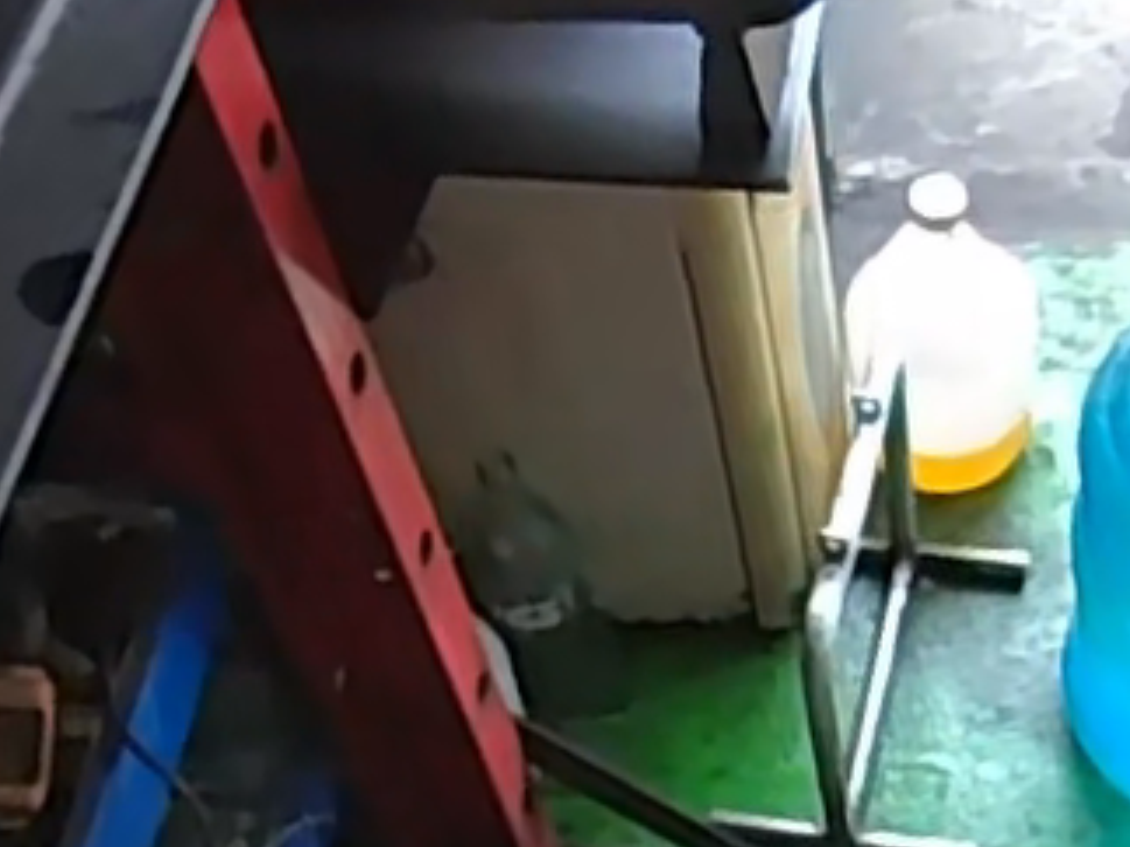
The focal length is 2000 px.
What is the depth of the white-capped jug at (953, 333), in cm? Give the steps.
Opposite edges: (928, 172), (957, 495)
Actual size ~ 26.3 cm
Apparent size = sqrt((957 - 928)**2 + (495 - 172)**2) = 324 px
Depth = focal length * actual size / apparent size = 2000 * 26.3 / 324 = 162.3 cm
